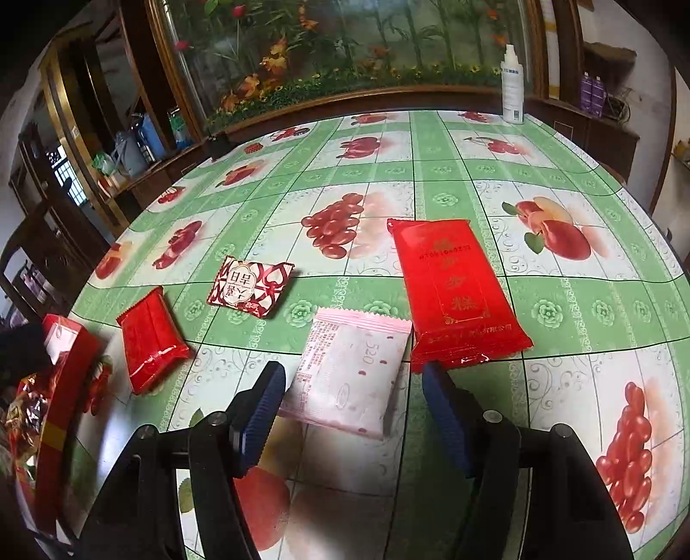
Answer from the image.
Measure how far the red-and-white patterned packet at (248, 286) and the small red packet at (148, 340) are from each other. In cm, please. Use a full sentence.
A string stretched from the red-and-white patterned packet at (248, 286) to the small red packet at (148, 340) would measure 9.6 centimetres.

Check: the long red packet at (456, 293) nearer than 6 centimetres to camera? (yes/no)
No

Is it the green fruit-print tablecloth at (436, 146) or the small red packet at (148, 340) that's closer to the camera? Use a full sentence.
Looking at the green fruit-print tablecloth at (436, 146) and the small red packet at (148, 340), the camera sits closer to the small red packet.

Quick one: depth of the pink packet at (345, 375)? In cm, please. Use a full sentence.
The picture puts the pink packet at (345, 375) at a depth of 11.6 centimetres.

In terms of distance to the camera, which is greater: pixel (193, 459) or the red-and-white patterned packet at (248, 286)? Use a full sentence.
Depth comparison of pixel (193, 459) and the red-and-white patterned packet at (248, 286): the farther is the red-and-white patterned packet at (248, 286).

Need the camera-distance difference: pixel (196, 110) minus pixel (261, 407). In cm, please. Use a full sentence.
Seen from the camera, pixel (196, 110) lies further off than pixel (261, 407) by about 91.8 centimetres.

